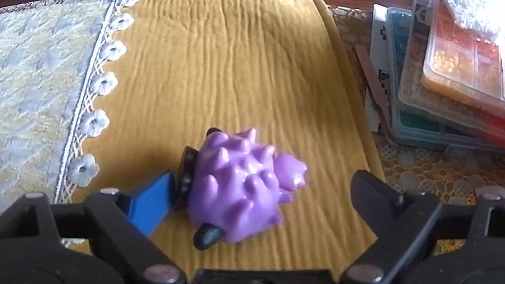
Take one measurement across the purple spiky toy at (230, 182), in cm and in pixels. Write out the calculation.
True span ≈ 5.7 cm
Edges: (178, 202), (295, 158)
Apparent span = √((295 − 178)² + (202 − 158)²) = 125 px
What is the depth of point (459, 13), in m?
0.206
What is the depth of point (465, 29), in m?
0.200
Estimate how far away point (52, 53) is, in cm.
24.9
